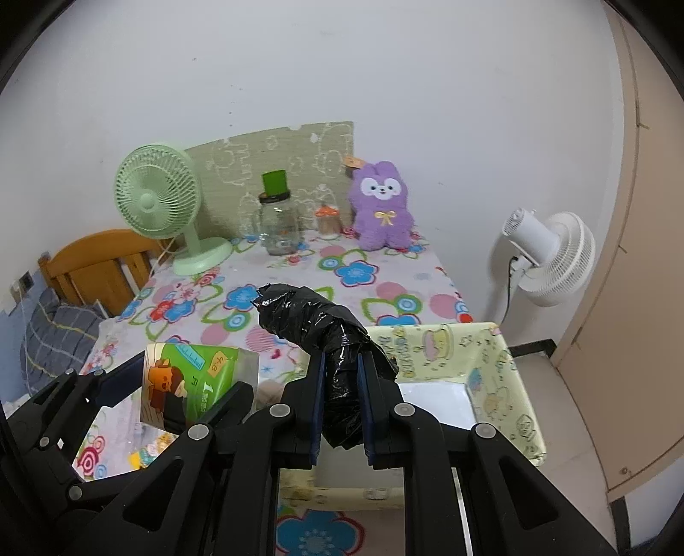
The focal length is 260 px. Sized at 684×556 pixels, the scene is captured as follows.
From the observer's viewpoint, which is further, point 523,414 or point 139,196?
point 139,196

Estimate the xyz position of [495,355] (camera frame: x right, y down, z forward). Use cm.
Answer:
(15.2, 6.1, 21.9)

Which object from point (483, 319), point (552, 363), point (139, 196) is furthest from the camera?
point (552, 363)

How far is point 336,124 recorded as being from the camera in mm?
536

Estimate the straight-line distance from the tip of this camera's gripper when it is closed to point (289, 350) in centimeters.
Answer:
24.2

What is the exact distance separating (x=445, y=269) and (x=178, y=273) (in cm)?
76.0

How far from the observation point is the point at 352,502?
124 mm

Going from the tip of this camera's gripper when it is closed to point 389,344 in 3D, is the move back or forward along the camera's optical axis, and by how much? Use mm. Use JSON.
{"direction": "forward", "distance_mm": 119}

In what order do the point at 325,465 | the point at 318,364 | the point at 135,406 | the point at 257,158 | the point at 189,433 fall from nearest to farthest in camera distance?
the point at 189,433 < the point at 318,364 < the point at 325,465 < the point at 135,406 < the point at 257,158

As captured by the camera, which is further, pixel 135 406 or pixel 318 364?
pixel 135 406

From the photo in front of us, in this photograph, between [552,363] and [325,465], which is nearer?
[325,465]

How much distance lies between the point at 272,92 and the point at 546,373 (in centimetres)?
158.8

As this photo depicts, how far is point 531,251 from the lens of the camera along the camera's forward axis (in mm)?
545

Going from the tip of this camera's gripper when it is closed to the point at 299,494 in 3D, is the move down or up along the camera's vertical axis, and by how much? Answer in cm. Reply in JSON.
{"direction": "down", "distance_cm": 8.9}

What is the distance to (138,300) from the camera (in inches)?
19.05

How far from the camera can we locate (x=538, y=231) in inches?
20.10

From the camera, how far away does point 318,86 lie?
475mm

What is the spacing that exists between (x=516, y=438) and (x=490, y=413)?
0.051 m

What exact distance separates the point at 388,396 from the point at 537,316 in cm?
120.7

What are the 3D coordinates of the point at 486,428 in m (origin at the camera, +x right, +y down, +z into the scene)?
(0.045, 0.042, 0.064)

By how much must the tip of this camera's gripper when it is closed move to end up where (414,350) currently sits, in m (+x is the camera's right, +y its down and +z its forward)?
(0.073, 0.021, 0.122)

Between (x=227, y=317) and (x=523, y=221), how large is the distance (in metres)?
0.681

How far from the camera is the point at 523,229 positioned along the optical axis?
0.519m

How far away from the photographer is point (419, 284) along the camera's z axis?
0.460m

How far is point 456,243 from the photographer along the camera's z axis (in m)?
0.727

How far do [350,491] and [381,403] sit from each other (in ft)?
0.326

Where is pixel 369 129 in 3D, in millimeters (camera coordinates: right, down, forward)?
(70, -392, 544)
